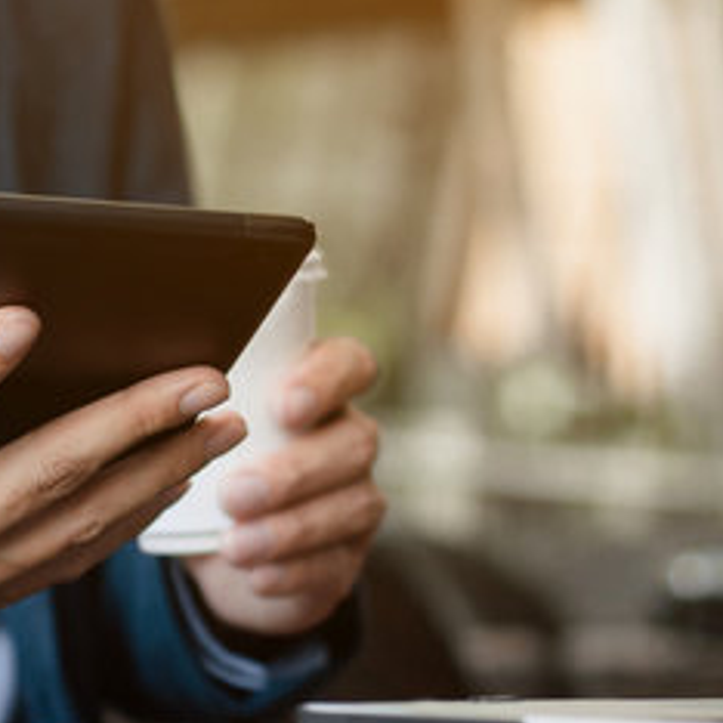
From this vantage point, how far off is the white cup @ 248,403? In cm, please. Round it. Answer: roughly 126 centimetres
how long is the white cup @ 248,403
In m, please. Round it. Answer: roughly 0.12 metres
